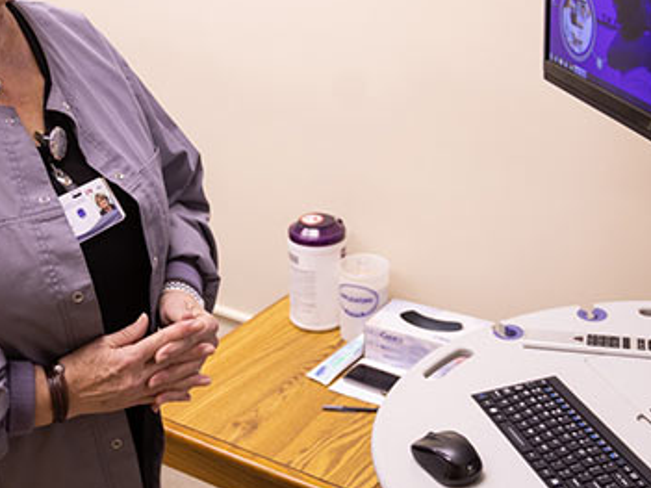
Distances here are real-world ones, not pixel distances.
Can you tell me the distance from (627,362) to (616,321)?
134 millimetres

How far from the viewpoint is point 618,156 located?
201 cm

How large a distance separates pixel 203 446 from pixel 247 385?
22cm

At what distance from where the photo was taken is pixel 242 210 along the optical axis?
2.69 metres

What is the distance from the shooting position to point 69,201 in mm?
1322

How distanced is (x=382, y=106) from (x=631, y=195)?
625 millimetres

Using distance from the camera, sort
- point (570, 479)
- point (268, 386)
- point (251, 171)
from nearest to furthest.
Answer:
1. point (570, 479)
2. point (268, 386)
3. point (251, 171)

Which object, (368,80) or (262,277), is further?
(262,277)

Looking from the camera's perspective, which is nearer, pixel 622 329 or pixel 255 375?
pixel 622 329

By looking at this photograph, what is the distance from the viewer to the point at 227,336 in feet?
7.82

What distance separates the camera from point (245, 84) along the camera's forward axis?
100 inches

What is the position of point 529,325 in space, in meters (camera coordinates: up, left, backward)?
(-0.14, -0.35, -1.69)

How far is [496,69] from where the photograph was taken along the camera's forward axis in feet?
6.93

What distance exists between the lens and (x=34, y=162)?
130 centimetres

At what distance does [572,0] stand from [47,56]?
0.85 meters

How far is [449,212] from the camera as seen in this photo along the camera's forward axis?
231cm

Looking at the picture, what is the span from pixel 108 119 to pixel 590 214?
1081mm

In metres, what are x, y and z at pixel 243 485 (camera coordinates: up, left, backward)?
(-0.47, 0.16, -2.03)

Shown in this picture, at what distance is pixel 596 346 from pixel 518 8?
79cm

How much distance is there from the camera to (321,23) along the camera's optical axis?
235 centimetres

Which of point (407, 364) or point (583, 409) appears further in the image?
point (407, 364)

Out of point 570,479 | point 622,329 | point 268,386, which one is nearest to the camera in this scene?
point 570,479

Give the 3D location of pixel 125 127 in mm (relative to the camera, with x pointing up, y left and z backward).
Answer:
(173, 291, -1483)
